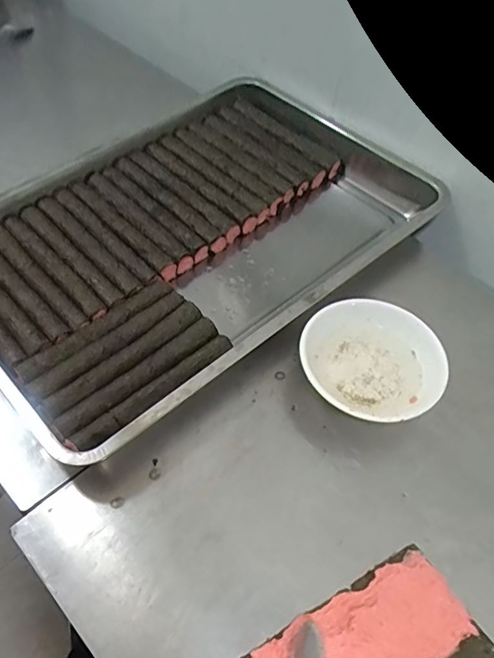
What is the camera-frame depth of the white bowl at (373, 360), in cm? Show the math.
Edges: (300, 361), (448, 361)
Physical size parallel to the image plane ≈ 15.7 cm
Apparent size = 448 - 300 = 148 px
Focal length ≈ 490 px
Depth = focal length × physical size / apparent size = 490 × 15.7 / 148 = 52.0 cm
